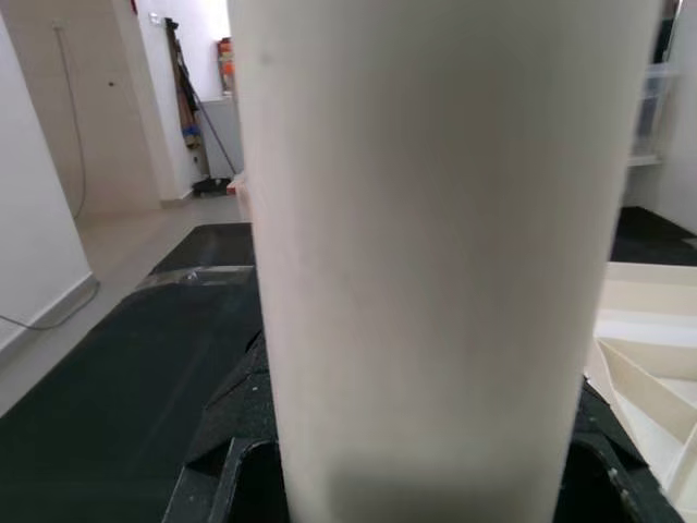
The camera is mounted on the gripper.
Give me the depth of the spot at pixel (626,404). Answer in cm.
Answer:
34.9
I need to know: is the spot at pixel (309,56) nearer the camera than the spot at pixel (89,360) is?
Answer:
yep
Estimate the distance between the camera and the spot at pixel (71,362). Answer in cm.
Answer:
45.9
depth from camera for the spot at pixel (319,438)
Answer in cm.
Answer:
5.5
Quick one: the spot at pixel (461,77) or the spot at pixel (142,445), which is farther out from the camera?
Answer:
spot at pixel (142,445)
